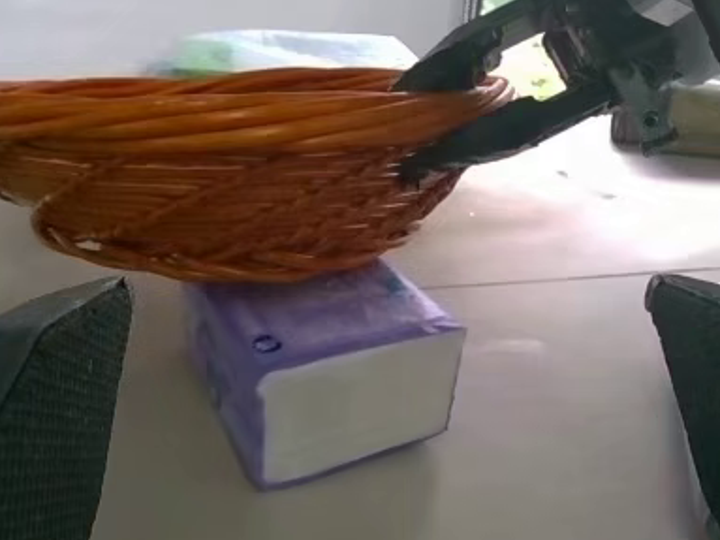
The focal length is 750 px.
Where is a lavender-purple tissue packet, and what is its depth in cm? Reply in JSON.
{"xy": [329, 371], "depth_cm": 27.2}
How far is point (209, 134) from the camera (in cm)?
23.9
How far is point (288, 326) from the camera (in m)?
0.283
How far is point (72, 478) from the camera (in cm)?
7.9
